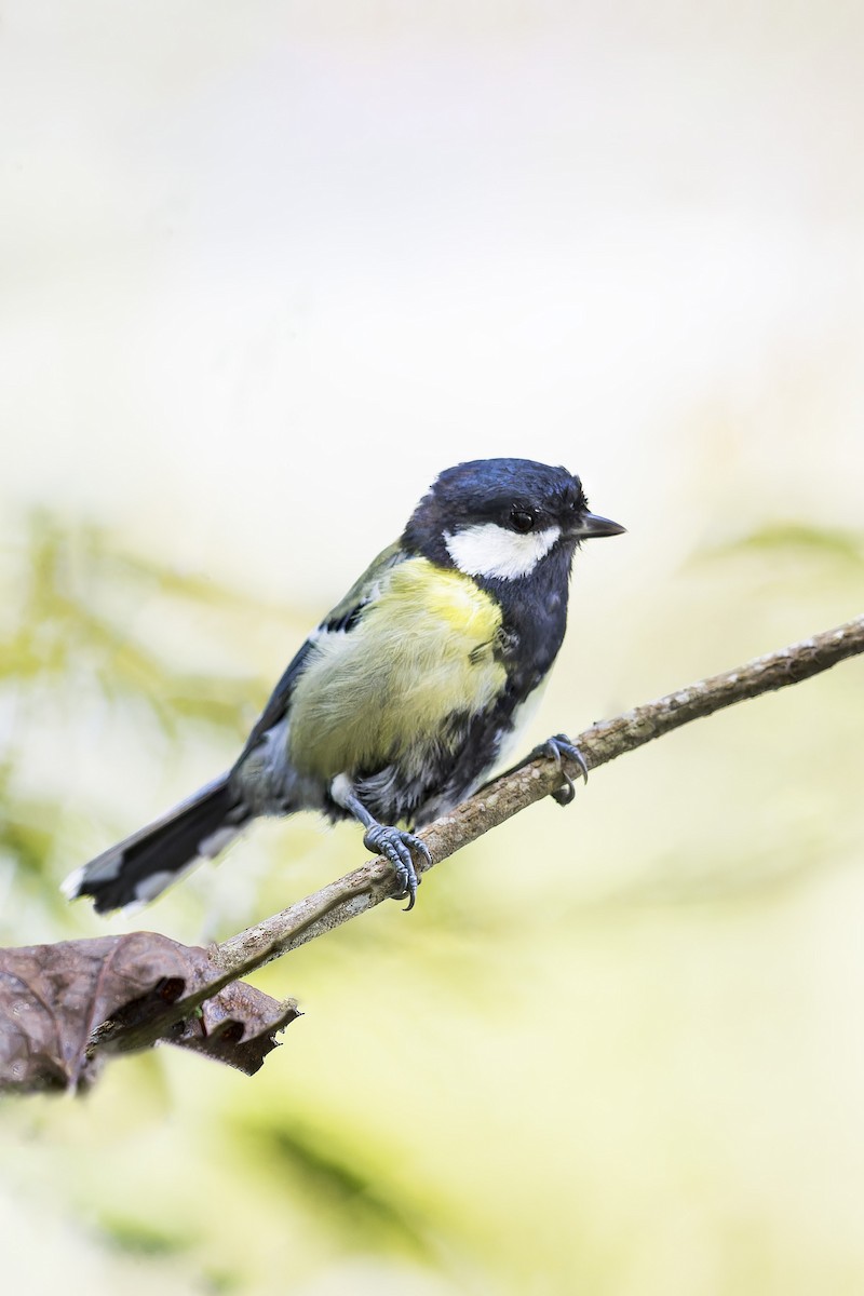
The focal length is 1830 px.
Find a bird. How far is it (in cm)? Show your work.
Position in the image: (397, 685)
Edges: (98, 909), (584, 501)
Apparent size = sqrt((584 - 98)**2 + (909 - 501)**2) = 635 px
Actual size ~ 12.2 cm
Depth = focal length * actual size / apparent size = 1830 * 12.2 / 635 = 35.2 cm
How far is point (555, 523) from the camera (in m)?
0.350
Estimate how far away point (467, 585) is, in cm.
34.8
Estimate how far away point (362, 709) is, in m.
0.349
